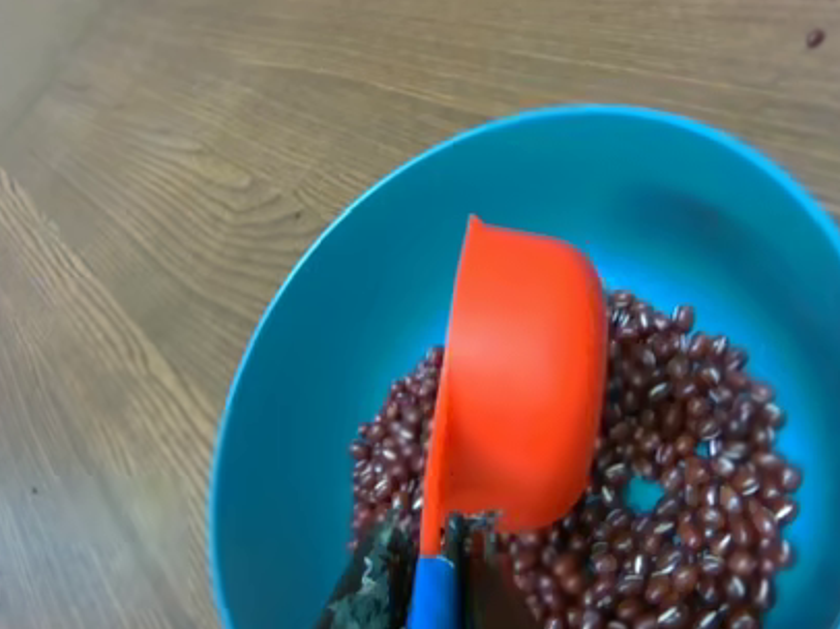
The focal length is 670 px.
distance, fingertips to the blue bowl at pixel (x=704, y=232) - 12.5 cm.
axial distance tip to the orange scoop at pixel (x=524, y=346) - 3.0 cm.
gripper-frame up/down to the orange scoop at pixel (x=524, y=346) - Up 1.9 cm.
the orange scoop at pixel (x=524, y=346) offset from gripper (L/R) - Right 1.3 cm.
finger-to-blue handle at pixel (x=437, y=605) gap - 2.4 cm.
